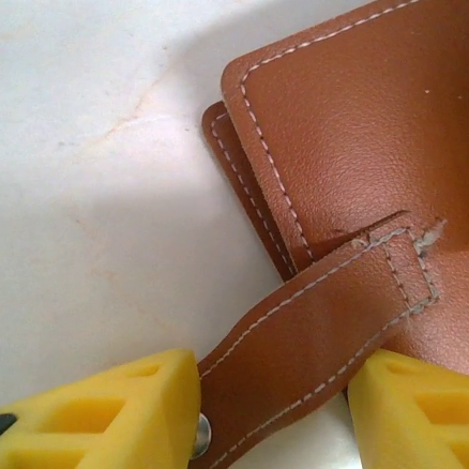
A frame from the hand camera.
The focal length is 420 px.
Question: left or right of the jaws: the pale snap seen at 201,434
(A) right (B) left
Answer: B

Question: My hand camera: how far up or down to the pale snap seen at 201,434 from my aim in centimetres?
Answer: 0.5 cm down

